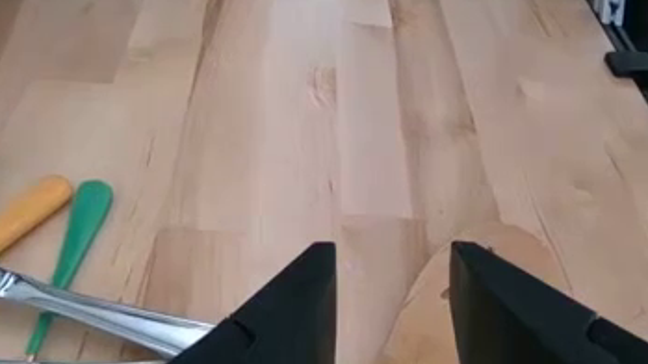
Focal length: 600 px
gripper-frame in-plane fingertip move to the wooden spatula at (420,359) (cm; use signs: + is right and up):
+2.5, -11.8
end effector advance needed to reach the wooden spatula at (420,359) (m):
0.130
